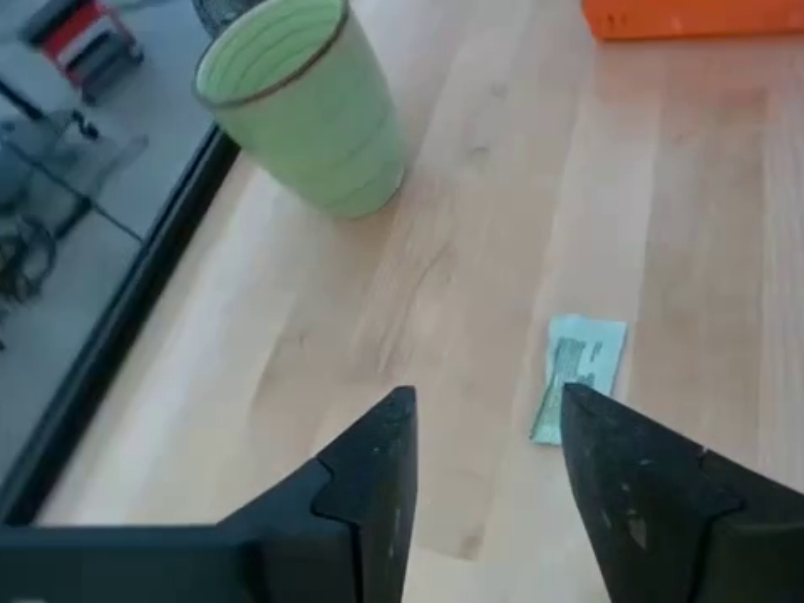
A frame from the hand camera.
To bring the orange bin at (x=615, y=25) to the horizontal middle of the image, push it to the left.
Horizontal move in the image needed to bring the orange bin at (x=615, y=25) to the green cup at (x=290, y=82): left.
